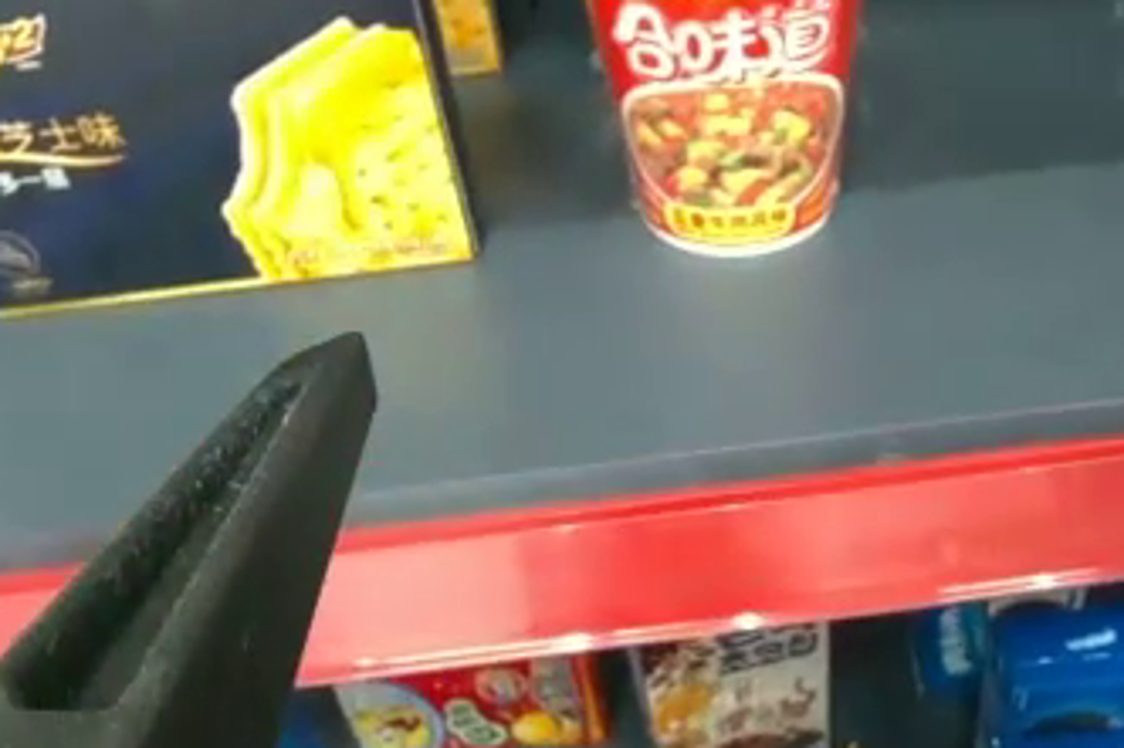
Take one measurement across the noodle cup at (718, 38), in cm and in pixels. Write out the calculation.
Real span ≈ 7.6 cm
Edges: (591, 17), (851, 60)
Apparent span = √((851 - 591)² + (60 - 17)²) = 264 px
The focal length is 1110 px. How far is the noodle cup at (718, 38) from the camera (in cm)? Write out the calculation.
Depth = focal length × real span / apparent span = 1110 × 7.6 / 264 = 32.0 cm
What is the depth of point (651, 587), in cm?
29.5
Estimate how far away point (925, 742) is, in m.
0.695
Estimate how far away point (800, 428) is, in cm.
29.8
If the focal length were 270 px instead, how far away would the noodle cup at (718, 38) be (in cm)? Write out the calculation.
Depth = focal length × real span / apparent span = 270 × 7.6 / 264 = 7.8 cm
